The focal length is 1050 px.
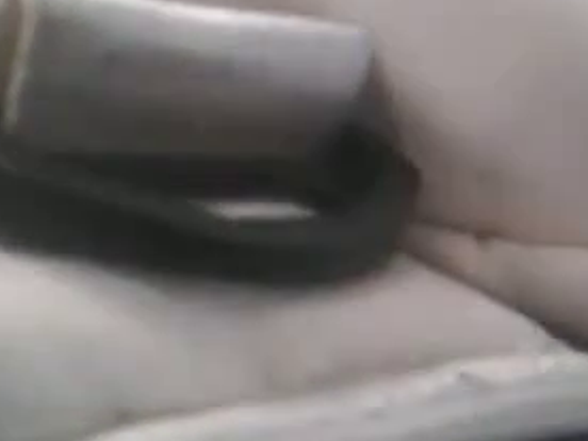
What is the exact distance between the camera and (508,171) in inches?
4.17

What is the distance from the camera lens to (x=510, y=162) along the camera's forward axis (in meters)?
0.106

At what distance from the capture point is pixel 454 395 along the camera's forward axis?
0.283 feet

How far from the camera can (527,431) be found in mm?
87

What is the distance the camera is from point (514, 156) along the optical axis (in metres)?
0.106

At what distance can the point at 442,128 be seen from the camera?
107 mm

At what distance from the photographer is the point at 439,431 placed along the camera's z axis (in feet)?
0.277
